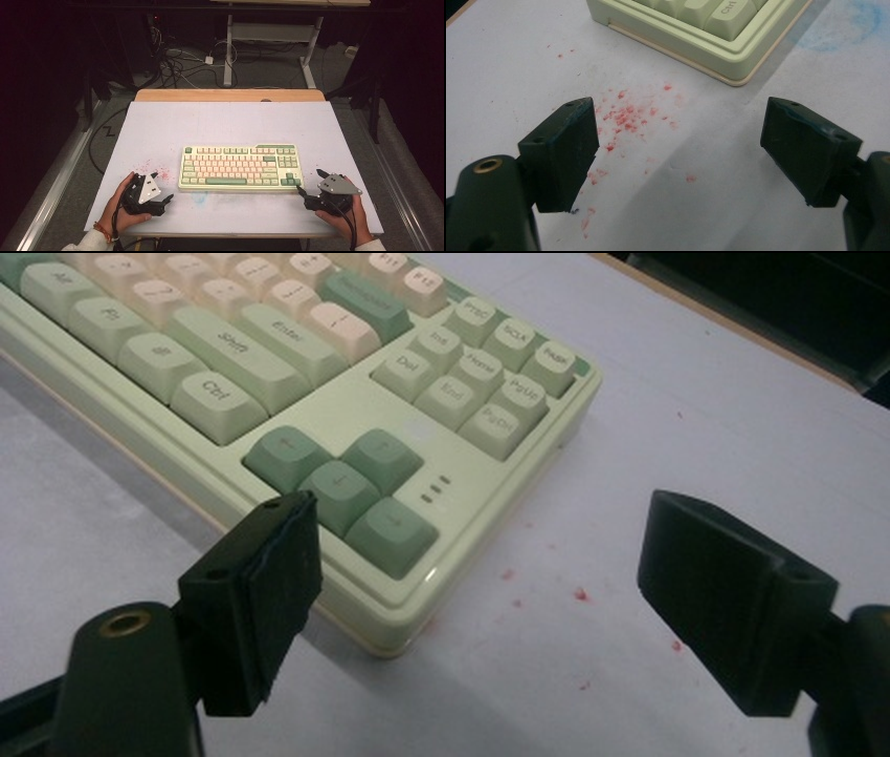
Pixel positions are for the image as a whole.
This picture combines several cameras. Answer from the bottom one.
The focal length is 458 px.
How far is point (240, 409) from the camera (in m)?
0.133
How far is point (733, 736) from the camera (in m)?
0.144
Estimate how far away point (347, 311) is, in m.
0.177
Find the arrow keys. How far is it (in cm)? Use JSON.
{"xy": [343, 493], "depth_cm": 12.2}
